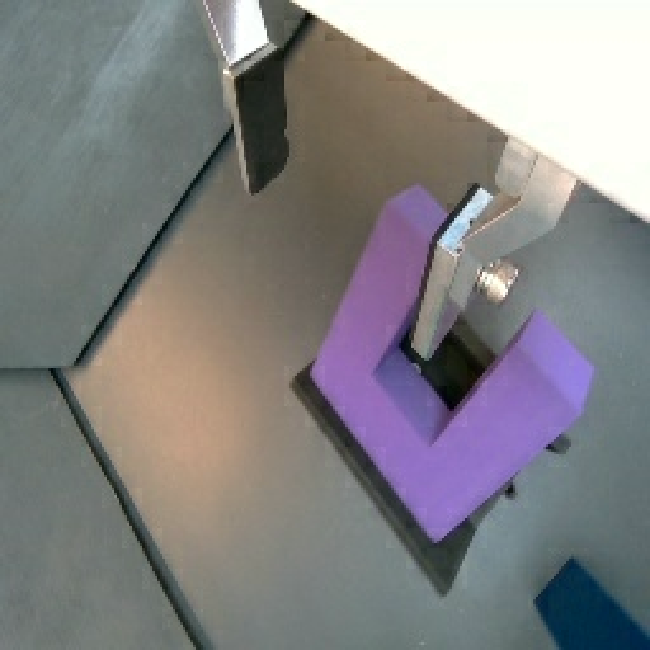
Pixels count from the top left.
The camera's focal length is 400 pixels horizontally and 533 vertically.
1. Estimate depth: the spot at [417, 590]. Use a full sentence.
The distance between the camera and the spot at [417, 590] comes out to 240 millimetres.
2. For the spot at [158, 72] and the spot at [509, 509], how much farther from the camera is the first? Use a full sentence.
The camera's distance to the spot at [158, 72] is greater than its distance to the spot at [509, 509] by 45 millimetres.
3. Am I right that the spot at [615, 557] is closer to the camera than the spot at [46, 29], or not? Return a boolean.
true
4. What is the distance between the camera and the spot at [478, 552]? Use a full sentence.
Along the camera's viewing axis, the spot at [478, 552] is 234 millimetres out.
5. What's the range from the camera to the spot at [643, 470]? Use a full sentence.
From the lens, the spot at [643, 470] is about 217 millimetres away.
